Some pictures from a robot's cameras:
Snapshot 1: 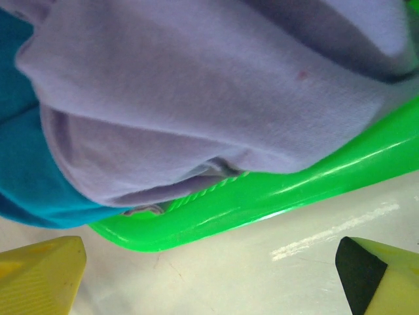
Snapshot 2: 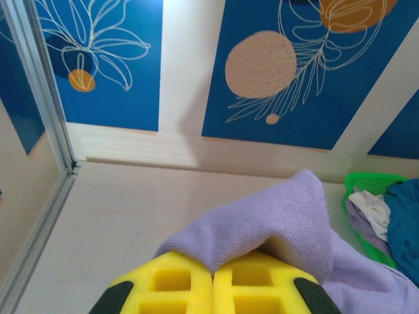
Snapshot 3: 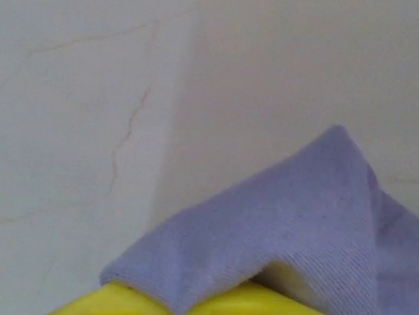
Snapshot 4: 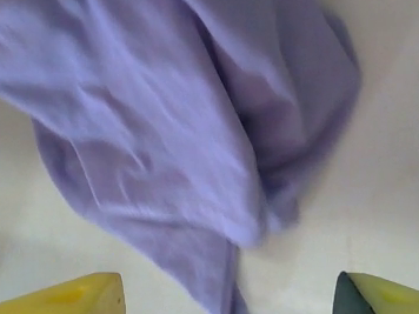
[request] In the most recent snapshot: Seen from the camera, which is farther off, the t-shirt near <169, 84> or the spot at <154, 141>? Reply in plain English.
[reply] The spot at <154, 141>, I'd say.
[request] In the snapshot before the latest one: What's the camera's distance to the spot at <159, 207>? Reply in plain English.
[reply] About 36.3 cm from the camera.
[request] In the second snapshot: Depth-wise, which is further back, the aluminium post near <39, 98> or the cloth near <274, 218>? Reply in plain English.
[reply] The aluminium post, it's more distant.
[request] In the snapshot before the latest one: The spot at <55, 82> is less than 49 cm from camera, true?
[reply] Yes.
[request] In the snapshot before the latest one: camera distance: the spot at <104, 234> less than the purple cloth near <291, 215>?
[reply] No.
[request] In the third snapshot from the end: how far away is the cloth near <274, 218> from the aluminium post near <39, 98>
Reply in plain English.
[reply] About 69.6 cm, straight-line.
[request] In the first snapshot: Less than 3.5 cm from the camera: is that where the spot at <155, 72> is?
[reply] No.
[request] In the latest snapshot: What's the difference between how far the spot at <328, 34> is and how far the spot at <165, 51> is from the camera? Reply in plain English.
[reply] Approximately 3.5 cm.
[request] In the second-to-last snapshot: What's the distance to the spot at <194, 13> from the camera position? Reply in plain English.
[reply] That's 38.1 cm.
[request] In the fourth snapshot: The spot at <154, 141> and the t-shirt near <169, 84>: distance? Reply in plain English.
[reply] 6.0 cm
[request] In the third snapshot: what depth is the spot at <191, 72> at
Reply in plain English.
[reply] It's roughly 37.5 cm from the lens.
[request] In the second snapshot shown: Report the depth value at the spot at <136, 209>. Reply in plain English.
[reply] Somewhere near 68.7 cm.
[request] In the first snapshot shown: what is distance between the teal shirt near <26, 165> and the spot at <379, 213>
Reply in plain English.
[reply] Just about 22.0 cm.
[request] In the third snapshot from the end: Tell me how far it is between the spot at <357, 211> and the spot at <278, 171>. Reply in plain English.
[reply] Somewhere around 26.9 cm.
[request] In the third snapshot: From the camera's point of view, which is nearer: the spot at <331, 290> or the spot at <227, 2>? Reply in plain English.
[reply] Should be the spot at <331, 290>.
